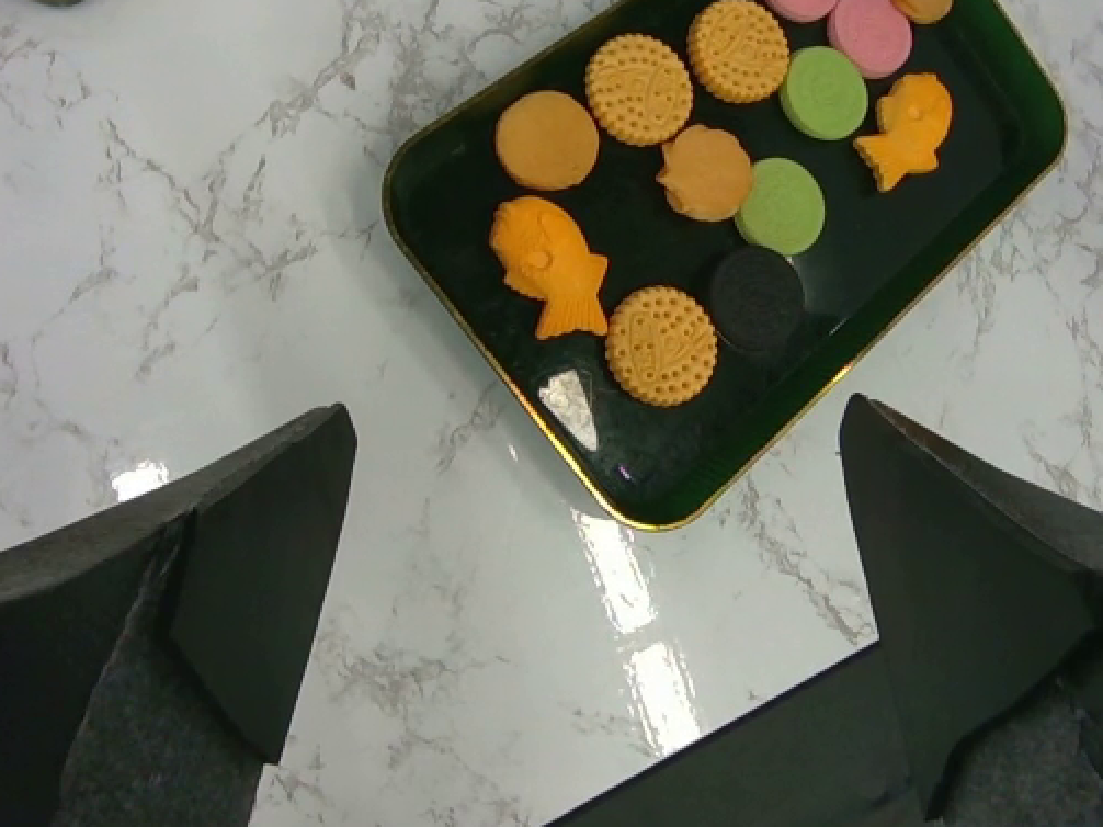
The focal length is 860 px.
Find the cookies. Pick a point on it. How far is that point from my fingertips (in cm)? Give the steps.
Where the fingertips would meet: pixel (592, 425), depth ≈ 14.9 cm
Cookies: pixel (704, 172), depth ≈ 36.1 cm
Forward = object depth − fingertip depth = 36.1 − 14.9 = 21.2 cm
Right of the fingertips ≈ 4.5 cm
Down from the fingertips ≈ -8.0 cm
Distance = √(forward² + right² + down²) = √(21.2² + 4.5² + (-8.0)²) = 23.1 cm
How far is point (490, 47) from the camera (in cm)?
35.8
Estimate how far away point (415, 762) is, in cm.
31.2
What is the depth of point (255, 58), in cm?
32.6
